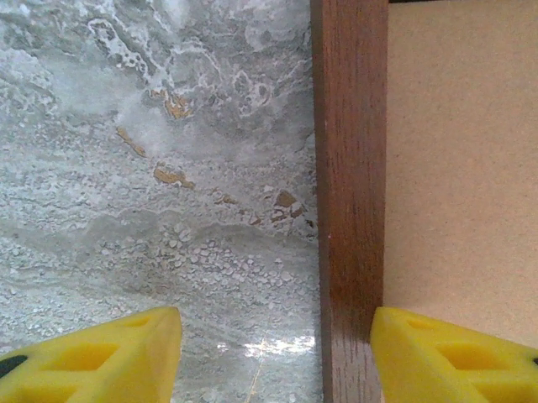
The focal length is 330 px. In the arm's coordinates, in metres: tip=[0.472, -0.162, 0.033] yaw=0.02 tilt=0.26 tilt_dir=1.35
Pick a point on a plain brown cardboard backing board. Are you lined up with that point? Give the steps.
Plain brown cardboard backing board: pixel (462, 239)
Spot straight below the gripper: (275, 302)
Gap right in the picture: about 0.056 m
Gap up in the picture: about 0.022 m
Picture right, in the arm's axes = (cos(yaw), sin(yaw)) = (cos(0.02), sin(0.02)) = (1.000, 0.020)
Picture up, in the arm's axes = (-sin(yaw), cos(yaw)) = (-0.020, 1.000)
Move = gap right * picture right + gap up * picture up = 0.056 * (1.000, 0.020) + 0.022 * (-0.020, 1.000) = (0.056, 0.023) m
Target = tip + move = (0.472, -0.162) + (0.056, 0.023) = (0.528, -0.139) m
Length of the move = sqrt(0.056^2 + 0.023^2) = 0.061 m
Lined up (within 0.02 m)? 0.061 >= 0.02, so no
